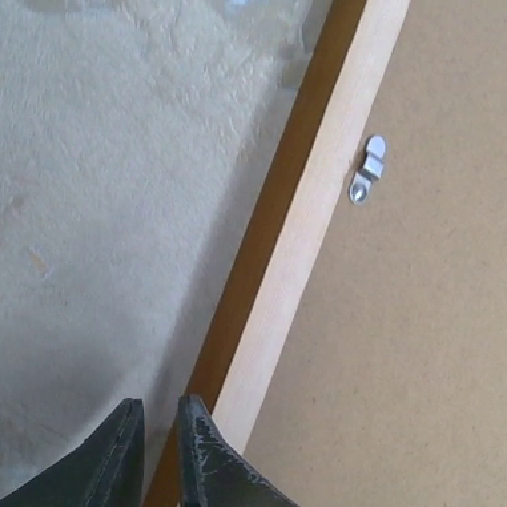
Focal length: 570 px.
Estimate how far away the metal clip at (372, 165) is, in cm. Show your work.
Actual size ≈ 2.4 cm
Opposite edges: (356, 204), (383, 139)
Apparent size = √((383 − 356)² + (204 − 139)²) = 70 px
Distance = focal length × actual size ÷ apparent size = 570 × 2.4 ÷ 70 = 19.5 cm
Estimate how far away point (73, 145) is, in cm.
15.3
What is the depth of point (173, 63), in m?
0.16
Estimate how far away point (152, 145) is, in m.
0.16
